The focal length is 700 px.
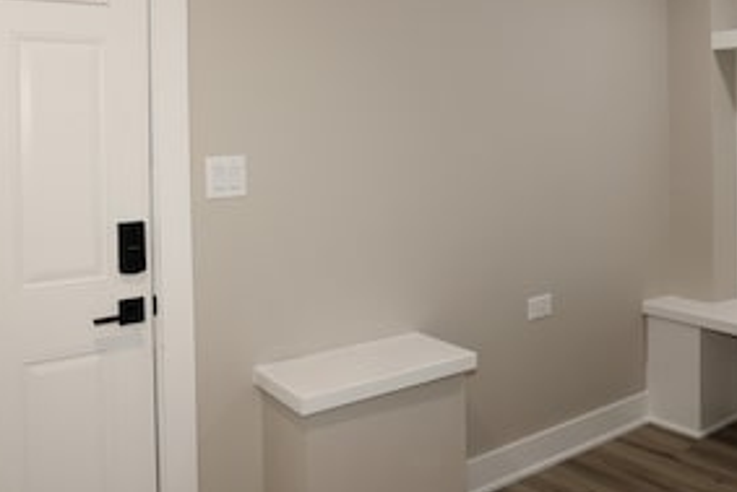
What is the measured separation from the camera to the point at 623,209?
11.7 feet

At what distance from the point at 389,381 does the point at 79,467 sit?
0.97 m

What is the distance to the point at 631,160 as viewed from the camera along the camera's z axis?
141 inches

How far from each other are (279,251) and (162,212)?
0.45 meters

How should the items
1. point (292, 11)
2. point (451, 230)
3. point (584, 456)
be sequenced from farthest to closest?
point (584, 456) > point (451, 230) > point (292, 11)

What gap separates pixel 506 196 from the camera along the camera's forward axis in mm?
3120

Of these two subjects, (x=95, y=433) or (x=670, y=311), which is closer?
(x=95, y=433)

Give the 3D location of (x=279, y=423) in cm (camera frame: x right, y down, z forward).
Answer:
(-28, 56, 246)

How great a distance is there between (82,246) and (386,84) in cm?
123

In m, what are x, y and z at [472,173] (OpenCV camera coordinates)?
(0.46, -0.33, 2.99)

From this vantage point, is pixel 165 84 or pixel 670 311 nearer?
pixel 165 84

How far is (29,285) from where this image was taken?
213 cm

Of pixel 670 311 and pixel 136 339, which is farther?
pixel 670 311

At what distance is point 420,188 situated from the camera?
2.84 meters

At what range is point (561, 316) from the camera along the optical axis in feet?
11.1

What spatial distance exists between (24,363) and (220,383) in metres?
0.60

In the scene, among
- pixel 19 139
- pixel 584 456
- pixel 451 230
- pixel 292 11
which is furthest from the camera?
pixel 584 456

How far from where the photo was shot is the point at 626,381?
373 centimetres

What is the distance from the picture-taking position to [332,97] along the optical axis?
2543mm

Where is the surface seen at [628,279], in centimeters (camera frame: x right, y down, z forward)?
(137, 15, 366)

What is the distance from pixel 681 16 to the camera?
3550 mm

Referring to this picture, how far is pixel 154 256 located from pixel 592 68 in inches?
89.7

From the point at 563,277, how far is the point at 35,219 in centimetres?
231
